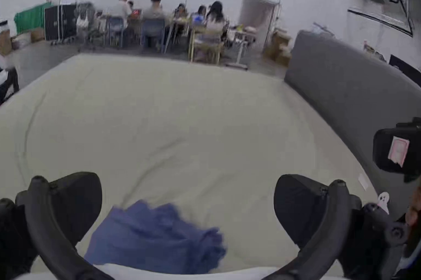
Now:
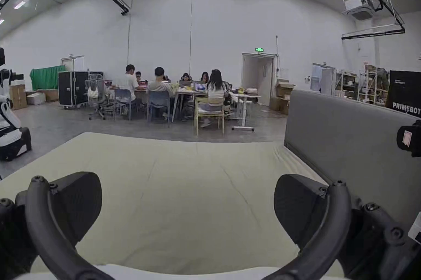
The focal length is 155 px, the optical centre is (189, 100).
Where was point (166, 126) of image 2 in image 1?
[159, 55]
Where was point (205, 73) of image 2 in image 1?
[202, 7]
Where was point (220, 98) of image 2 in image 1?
[219, 30]
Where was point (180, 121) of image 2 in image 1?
[173, 53]
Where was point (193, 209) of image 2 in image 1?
[207, 121]
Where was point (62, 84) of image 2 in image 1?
[49, 20]
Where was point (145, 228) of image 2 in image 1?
[157, 141]
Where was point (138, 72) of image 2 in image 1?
[131, 2]
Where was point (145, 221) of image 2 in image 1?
[156, 134]
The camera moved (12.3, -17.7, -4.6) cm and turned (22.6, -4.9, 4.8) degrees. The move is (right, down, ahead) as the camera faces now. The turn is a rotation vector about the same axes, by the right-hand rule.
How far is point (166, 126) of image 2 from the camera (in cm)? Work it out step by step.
In image 1: (159, 55)
Lens distortion: small
With the camera's turn undone = (159, 55) rotated by (-22.6, 4.9, -4.8) degrees = (172, 120)
Shift in x = 172 - 166 = 6 px, too small to triangulate
Depth ≈ 338.1 cm
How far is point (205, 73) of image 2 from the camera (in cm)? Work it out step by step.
In image 1: (202, 7)
Lens distortion: too large to triangulate
Depth ≈ 478.0 cm
